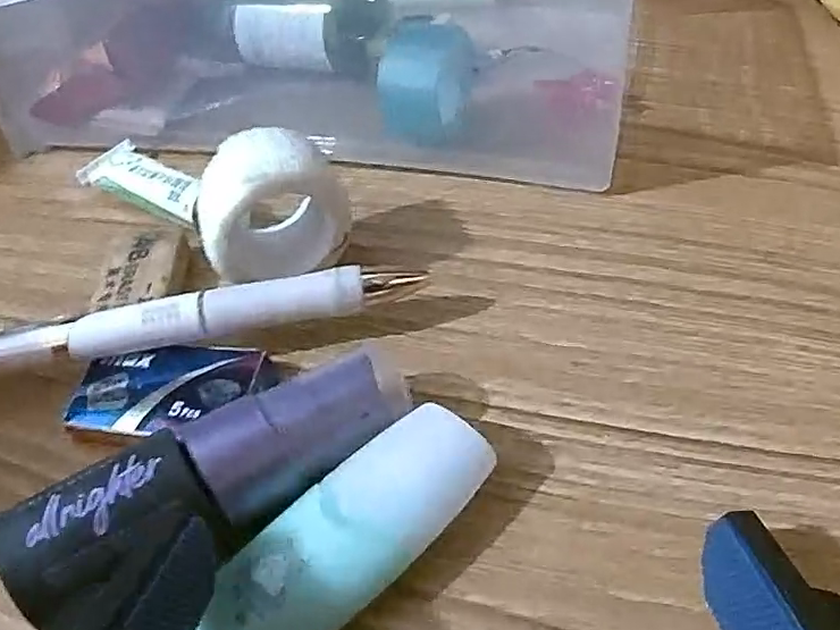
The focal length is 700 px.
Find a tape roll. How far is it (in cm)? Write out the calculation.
Pixel: (257, 166)
Edges: (196, 216), (345, 188)
Size in pixels = √((345 − 196)² + (216 − 188)²) = 152 px
Real size ≈ 3.8 cm
Depth = focal length × real size / size in pixels = 700 × 3.8 / 152 = 17.5 cm
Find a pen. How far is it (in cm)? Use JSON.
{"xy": [213, 315], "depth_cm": 15.7}
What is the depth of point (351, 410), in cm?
13.6
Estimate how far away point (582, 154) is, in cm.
19.5
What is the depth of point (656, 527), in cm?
13.0
